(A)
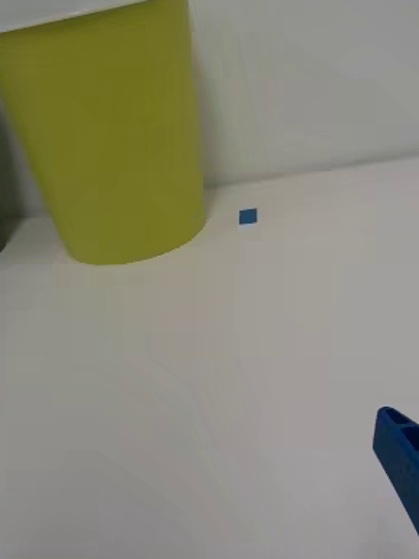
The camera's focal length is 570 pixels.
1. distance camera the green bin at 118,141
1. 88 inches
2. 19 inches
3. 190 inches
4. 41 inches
2
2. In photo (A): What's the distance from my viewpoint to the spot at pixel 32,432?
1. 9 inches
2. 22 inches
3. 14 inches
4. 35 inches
3
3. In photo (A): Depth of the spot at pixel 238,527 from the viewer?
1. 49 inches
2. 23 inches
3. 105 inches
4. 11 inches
4
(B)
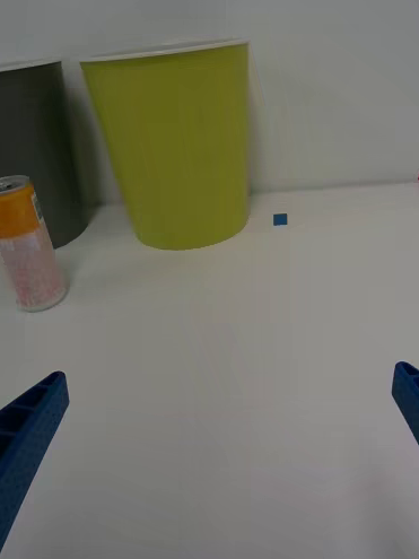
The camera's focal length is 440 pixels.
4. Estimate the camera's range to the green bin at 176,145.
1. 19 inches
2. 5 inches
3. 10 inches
1
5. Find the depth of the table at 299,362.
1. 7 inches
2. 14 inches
2
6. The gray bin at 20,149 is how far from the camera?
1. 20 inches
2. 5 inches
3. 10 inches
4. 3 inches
1
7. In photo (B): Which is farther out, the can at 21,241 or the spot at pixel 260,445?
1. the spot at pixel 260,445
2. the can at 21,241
2
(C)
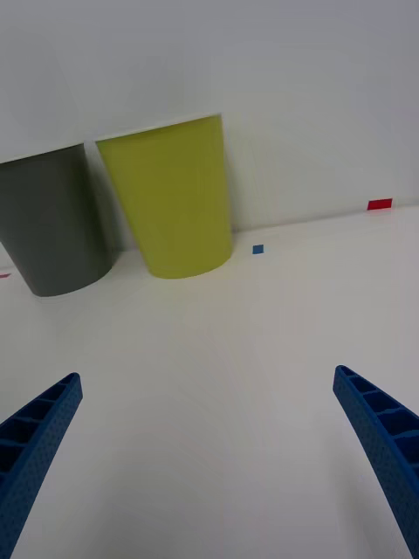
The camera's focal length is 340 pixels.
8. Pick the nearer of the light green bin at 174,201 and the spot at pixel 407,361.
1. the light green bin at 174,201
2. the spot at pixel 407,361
2
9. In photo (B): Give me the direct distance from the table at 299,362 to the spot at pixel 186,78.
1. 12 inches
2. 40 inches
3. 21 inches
1
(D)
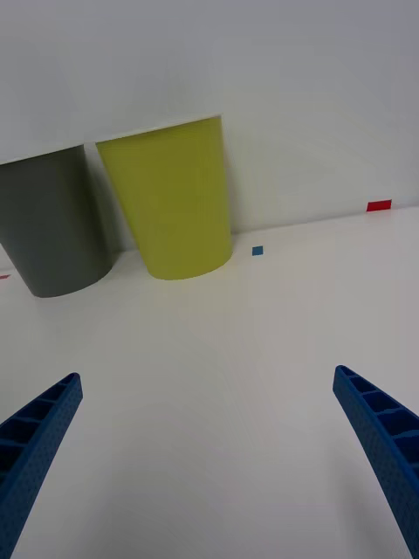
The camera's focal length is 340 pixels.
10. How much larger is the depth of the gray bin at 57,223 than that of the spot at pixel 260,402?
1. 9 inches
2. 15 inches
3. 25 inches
1
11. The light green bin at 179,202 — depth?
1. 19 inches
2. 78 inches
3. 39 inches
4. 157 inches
1
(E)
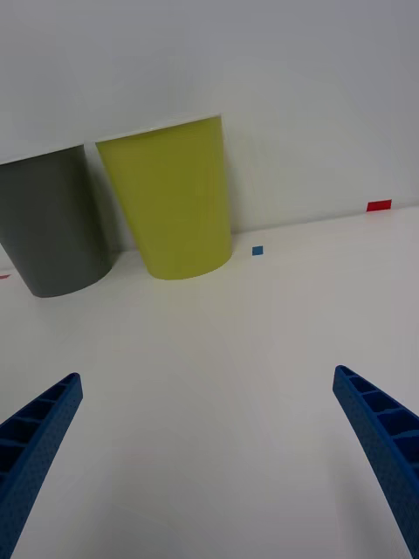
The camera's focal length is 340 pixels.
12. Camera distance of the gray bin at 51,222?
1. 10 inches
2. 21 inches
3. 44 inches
2
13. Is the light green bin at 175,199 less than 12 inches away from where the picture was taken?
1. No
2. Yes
1
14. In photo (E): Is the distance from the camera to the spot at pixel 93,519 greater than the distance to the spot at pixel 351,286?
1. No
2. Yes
1
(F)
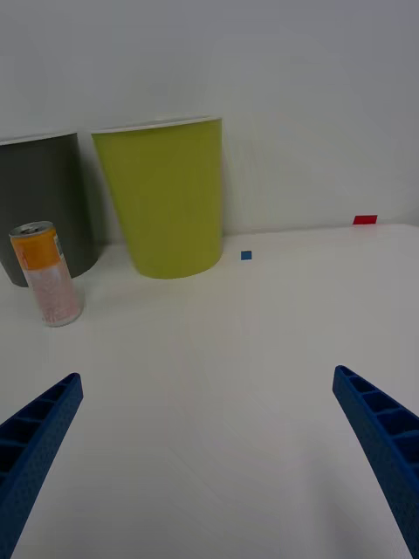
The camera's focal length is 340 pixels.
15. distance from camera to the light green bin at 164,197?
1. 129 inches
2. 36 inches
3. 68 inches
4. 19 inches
4
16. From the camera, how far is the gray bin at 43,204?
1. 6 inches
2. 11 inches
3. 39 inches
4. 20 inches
4
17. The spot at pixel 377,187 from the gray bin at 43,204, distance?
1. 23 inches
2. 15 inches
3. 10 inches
1
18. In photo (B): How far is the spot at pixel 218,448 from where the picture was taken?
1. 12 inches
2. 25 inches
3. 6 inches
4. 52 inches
1
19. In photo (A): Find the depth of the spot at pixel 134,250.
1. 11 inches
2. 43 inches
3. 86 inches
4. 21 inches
4
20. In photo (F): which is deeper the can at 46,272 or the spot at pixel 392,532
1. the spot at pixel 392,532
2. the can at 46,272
2
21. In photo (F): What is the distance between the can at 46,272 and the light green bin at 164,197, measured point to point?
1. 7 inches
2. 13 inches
1
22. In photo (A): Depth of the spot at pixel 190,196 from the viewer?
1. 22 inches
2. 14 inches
1
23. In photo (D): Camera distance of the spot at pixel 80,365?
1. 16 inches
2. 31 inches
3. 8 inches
1
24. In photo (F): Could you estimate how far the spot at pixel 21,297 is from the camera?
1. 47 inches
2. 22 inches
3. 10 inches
2
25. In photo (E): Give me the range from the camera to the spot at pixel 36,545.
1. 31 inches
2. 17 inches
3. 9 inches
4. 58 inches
3
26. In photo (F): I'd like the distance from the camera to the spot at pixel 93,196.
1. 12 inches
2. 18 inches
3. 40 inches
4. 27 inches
4
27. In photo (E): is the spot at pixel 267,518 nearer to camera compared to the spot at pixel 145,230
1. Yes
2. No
1
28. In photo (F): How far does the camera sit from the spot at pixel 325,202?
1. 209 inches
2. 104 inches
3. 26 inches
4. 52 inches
3
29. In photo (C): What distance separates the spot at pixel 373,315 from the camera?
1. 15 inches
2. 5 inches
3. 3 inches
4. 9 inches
1
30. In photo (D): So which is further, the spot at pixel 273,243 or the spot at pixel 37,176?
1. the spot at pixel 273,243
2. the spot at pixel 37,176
1
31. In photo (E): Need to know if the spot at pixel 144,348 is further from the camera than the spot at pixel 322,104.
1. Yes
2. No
2
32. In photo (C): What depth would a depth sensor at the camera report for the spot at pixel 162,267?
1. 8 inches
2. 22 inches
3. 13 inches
2
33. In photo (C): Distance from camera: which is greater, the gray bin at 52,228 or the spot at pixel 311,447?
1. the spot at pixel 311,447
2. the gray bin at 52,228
2
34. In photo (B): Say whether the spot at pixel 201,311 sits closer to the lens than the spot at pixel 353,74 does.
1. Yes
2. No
1
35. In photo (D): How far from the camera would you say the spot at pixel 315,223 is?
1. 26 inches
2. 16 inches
1
